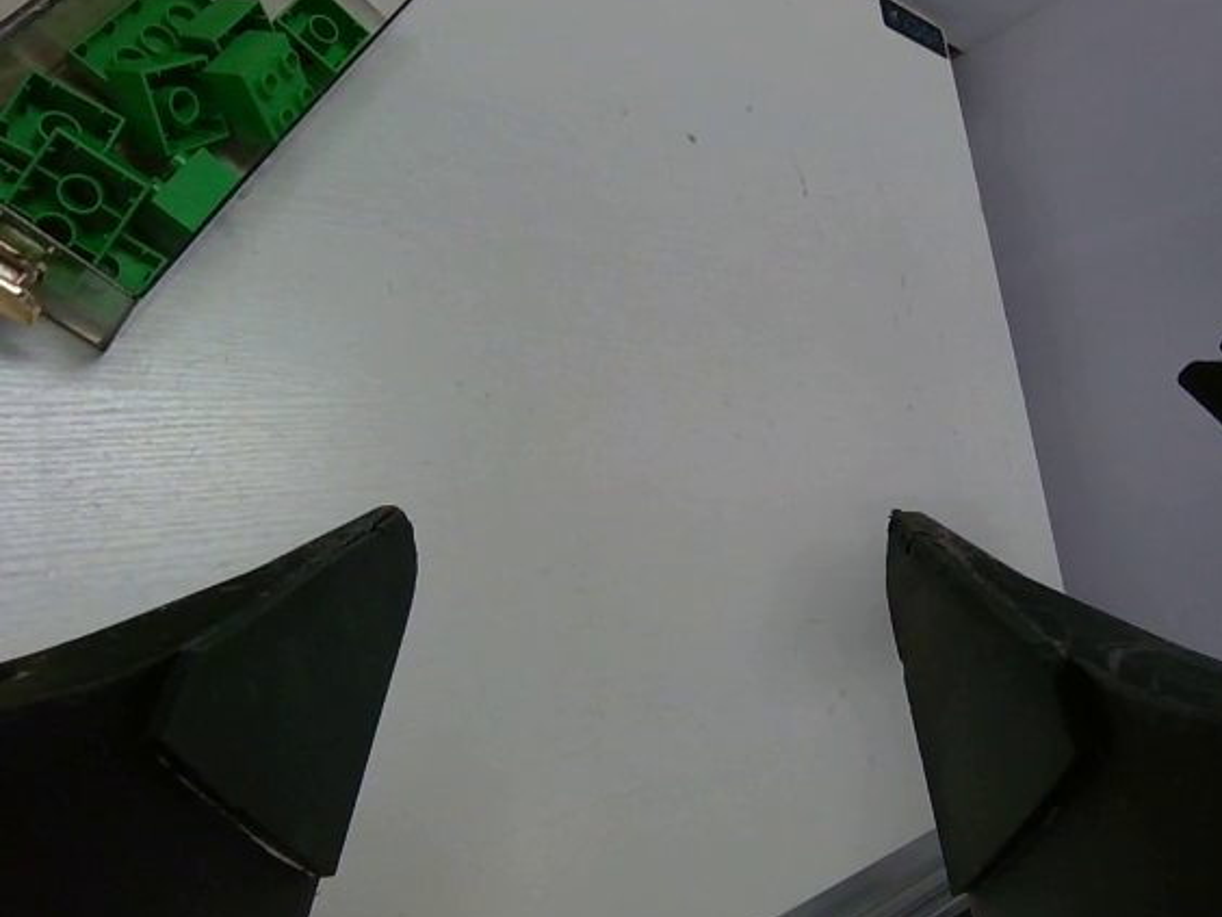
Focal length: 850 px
At a 0.76 inches opening, is the green brick at (176, 120) too wide for the gripper fingers?
Options: No | Yes
Answer: Yes
Give the horizontal direction the green brick at (176, 120) has to move in to be centred in the image.
Options: right | left
Answer: right
